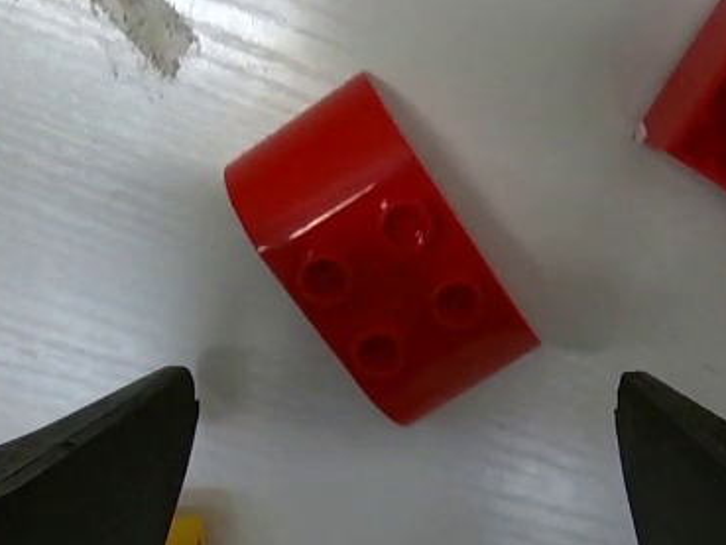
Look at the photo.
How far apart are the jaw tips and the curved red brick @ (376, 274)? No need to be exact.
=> 3 cm.
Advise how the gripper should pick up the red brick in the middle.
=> Line up the fingers with its two long, flat sides and close them gently around it.
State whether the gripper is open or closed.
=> It is open.
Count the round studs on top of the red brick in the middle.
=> Four studs
